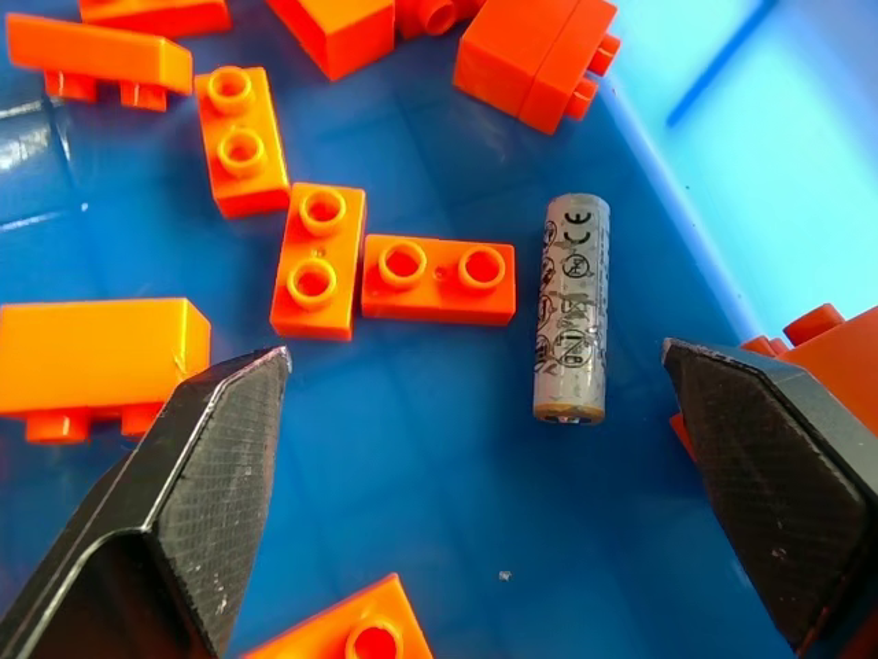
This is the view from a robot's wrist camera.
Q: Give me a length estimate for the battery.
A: ~53 mm
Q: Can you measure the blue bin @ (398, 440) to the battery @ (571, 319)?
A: ~46 mm
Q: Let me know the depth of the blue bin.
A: ~119 mm
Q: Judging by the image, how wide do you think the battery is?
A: ~15 mm
